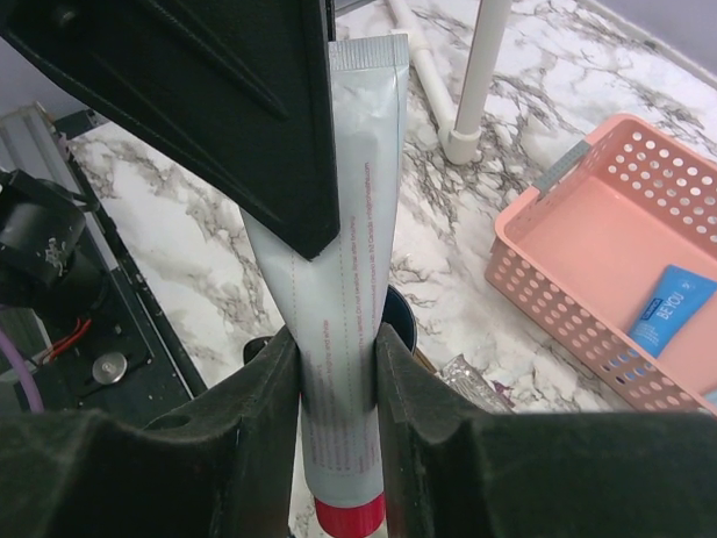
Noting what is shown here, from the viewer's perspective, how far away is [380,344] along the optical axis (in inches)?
4.86

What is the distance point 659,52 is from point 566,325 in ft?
1.55

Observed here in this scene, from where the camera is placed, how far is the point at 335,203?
0.11 m

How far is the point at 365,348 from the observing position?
0.419 feet

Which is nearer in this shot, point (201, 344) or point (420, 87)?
point (201, 344)

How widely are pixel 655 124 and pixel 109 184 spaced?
2.126 ft

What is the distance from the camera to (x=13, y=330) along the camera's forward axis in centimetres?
42.6

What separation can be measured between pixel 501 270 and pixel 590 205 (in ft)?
0.52

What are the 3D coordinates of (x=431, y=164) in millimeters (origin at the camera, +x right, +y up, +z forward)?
(83, 119, 521)

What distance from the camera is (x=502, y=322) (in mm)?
430

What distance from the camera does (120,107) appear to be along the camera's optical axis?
0.09 m

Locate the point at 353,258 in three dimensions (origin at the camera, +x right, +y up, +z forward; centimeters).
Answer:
(-0.1, 0.3, 12.2)

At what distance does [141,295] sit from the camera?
444 millimetres

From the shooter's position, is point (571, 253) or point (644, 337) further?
point (571, 253)

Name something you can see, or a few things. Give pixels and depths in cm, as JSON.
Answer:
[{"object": "pink basket", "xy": [542, 285], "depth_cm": 37.6}, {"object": "blue tube", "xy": [667, 308], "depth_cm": 40.7}]

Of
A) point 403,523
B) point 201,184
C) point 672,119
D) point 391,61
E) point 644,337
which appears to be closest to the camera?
point 403,523

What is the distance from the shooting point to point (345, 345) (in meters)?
0.13

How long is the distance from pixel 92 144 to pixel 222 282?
0.26 metres
